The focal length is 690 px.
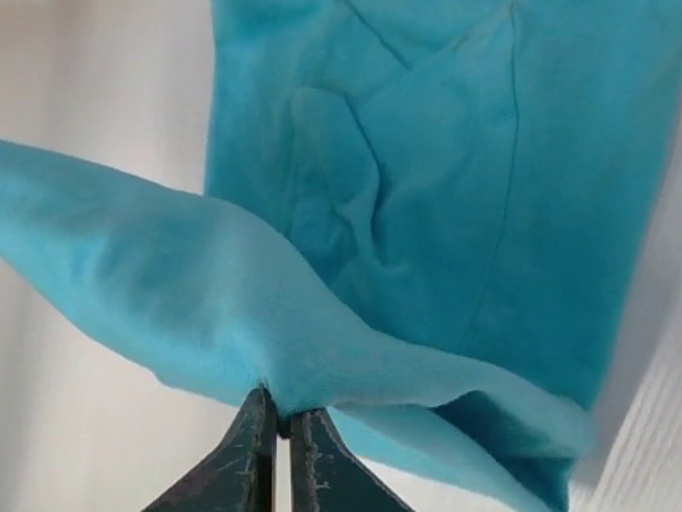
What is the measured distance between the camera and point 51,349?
0.484 meters

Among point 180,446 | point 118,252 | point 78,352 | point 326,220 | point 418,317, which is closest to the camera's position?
point 118,252

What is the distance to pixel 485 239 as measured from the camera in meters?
0.295

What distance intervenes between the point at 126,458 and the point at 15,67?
0.969 feet

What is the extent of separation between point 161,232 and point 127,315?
0.025m

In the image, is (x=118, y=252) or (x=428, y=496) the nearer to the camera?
(x=118, y=252)

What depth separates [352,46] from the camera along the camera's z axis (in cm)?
33.4

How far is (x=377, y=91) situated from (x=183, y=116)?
13.5 centimetres

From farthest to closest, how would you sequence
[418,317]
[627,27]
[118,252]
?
[418,317]
[627,27]
[118,252]

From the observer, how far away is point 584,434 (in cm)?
26.9

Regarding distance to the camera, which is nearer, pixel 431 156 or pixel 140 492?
pixel 431 156

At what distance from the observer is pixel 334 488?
0.289 ft

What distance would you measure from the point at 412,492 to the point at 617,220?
0.155 m

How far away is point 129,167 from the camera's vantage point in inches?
17.04

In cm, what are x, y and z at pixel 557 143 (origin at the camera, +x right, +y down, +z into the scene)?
(8.5, -4.4, 27.9)

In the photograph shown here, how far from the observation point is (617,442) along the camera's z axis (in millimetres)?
275

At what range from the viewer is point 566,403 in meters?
0.267

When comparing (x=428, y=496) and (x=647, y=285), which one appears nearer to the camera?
(x=647, y=285)

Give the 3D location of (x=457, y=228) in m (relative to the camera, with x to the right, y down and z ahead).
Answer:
(0.050, -0.011, 0.302)

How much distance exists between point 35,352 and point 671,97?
0.440 m

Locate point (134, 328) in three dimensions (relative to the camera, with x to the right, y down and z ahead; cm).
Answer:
(-5.3, 1.8, 17.1)

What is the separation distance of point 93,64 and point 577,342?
34.8 centimetres

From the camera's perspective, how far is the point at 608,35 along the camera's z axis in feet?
0.885
